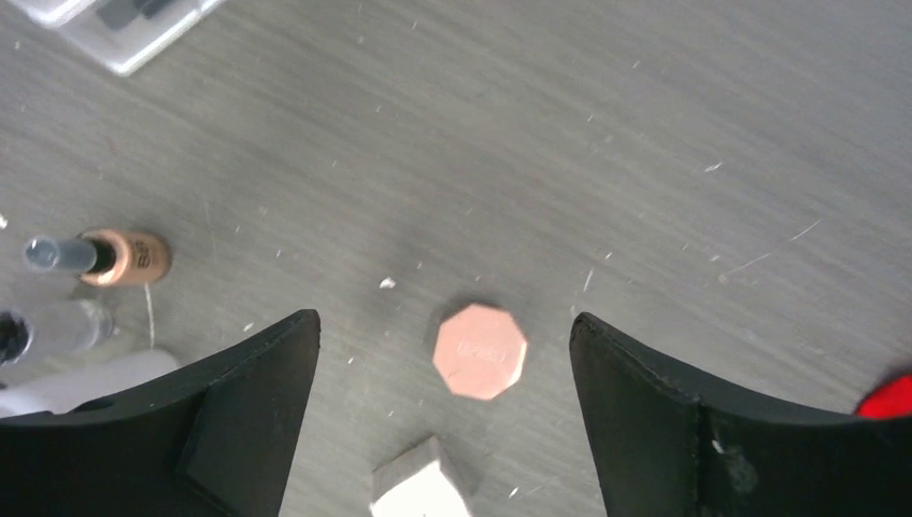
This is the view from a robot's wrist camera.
If the tan bottle near [115, 257] slid straight toward the gripper, which way would it move across this image, right or left?
right
If the gripper pulled the tan bottle near [115, 257] sideways toward itself, which way would the tan bottle near [115, 257] slide, right or left, from the camera's view?
right
